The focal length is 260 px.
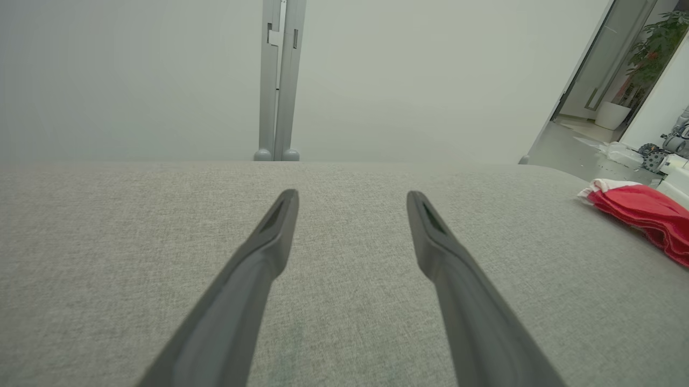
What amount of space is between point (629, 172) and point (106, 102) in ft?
10.944

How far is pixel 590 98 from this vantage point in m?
3.894

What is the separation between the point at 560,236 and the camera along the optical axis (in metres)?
0.272

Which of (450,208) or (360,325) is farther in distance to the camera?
(450,208)

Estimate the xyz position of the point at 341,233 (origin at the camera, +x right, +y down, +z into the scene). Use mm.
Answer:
(-3, 39, 210)

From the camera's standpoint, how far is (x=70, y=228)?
16.7 centimetres

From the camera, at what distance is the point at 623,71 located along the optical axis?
369.5 centimetres

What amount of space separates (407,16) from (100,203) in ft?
2.104

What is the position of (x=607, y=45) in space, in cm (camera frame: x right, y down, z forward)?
(362.3, -192.5, 341.6)

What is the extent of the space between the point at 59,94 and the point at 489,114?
3.442ft

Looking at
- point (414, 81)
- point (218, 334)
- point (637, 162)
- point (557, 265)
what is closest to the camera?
point (218, 334)

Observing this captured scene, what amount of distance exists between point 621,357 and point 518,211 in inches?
6.58

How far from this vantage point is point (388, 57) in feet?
2.025

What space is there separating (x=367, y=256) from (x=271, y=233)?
12.6 cm

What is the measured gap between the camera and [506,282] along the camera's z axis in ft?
0.643

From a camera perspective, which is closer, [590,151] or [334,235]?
[334,235]

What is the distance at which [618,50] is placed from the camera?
3.513 meters

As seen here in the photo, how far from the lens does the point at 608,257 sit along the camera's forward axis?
10.09 inches

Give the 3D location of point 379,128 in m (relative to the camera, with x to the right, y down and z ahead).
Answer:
(0.094, -0.153, 0.714)

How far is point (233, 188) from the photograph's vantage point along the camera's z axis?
0.795 feet

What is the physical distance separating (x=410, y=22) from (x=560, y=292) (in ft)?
1.973

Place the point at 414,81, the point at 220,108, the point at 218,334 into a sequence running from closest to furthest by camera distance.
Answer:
the point at 218,334 < the point at 220,108 < the point at 414,81
